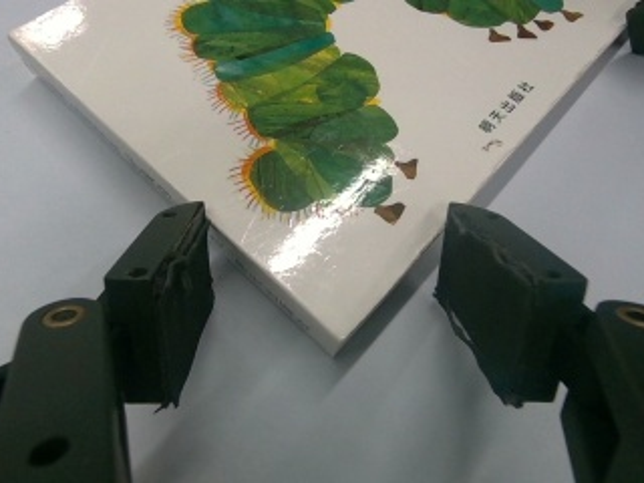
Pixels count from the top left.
the spot at column 335, row 178 distance from lens ... 103mm
the spot at column 548, row 393 distance from lens ... 75mm
the spot at column 99, row 200 distance from lens ... 119mm
the spot at column 552, row 135 distance from lens ... 141mm
the spot at column 381, row 105 distance from lens ... 115mm
the spot at column 290, row 387 distance from lens ... 103mm
the spot at column 479, row 405 z-depth ... 105mm
